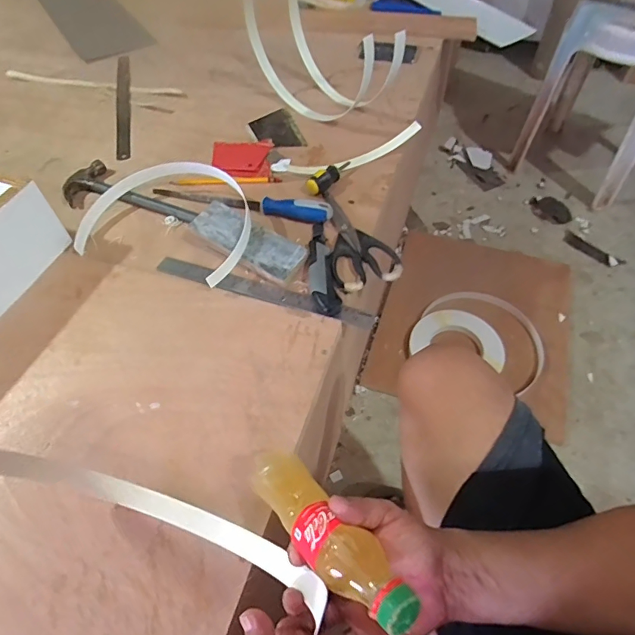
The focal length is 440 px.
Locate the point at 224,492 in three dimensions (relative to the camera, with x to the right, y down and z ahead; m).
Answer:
(-0.097, 0.183, 0.462)

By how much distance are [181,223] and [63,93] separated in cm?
52.1

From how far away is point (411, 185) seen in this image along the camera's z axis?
1.284m

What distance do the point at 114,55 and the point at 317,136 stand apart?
1.953 ft

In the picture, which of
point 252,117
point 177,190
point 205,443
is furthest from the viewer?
point 252,117

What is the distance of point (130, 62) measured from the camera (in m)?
0.999

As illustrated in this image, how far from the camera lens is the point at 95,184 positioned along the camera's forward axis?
29.21 inches

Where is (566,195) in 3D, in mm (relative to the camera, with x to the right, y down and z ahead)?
(686, -336, 1218)

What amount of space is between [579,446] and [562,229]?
0.590 metres

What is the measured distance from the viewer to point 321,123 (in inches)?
33.42

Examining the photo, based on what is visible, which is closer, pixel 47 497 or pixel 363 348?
pixel 47 497

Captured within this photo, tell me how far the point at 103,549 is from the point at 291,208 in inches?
19.84

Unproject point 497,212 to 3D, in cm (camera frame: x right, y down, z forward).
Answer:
(49.9, -29.1, 122.3)

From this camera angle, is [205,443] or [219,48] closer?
[205,443]

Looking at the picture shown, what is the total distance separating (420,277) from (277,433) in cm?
69.7

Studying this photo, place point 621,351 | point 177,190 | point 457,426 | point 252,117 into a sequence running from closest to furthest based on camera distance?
1. point 457,426
2. point 177,190
3. point 252,117
4. point 621,351

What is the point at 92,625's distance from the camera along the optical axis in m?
0.405

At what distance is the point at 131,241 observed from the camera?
688mm

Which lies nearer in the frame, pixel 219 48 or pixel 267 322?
pixel 267 322

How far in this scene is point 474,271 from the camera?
1046mm

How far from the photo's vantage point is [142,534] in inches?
17.46

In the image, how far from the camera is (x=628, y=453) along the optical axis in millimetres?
846

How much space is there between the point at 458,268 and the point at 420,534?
2.643 ft
